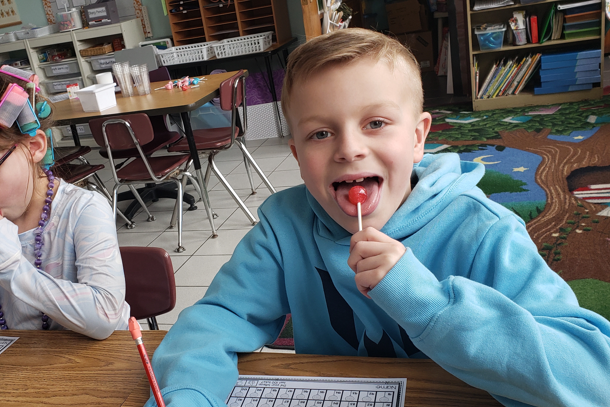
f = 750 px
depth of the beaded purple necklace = 1184 millimeters.
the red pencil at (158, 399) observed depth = 726 millimeters.
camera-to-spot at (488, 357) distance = 683 millimeters.
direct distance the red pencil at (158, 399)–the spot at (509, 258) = 382 millimeters.
